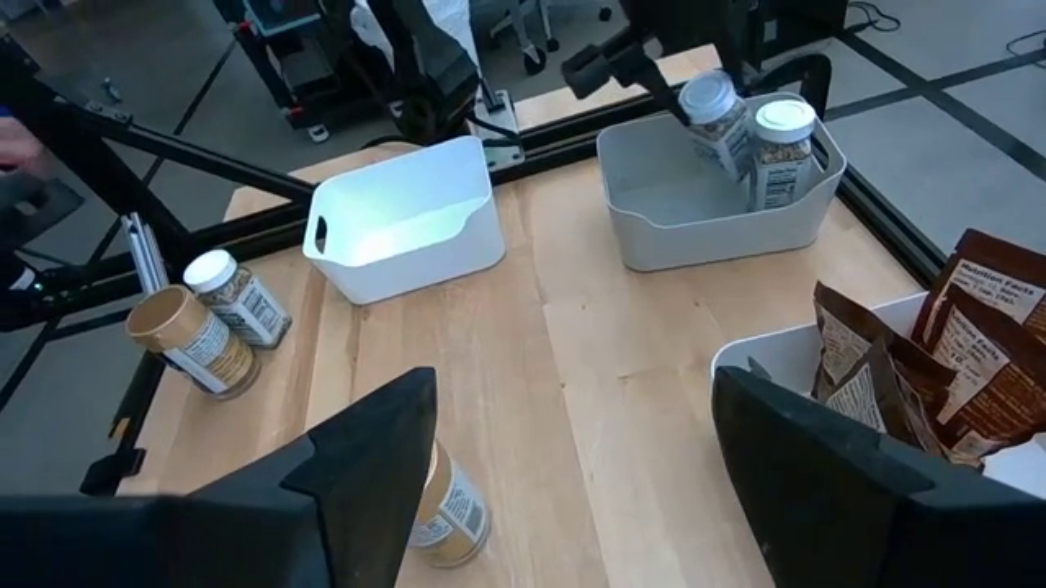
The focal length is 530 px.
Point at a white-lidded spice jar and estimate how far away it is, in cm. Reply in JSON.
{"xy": [223, 283], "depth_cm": 48.9}
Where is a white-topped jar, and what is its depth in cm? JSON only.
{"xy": [786, 116], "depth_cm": 42.7}
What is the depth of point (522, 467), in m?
0.400
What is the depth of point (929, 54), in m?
2.020
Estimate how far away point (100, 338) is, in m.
2.156
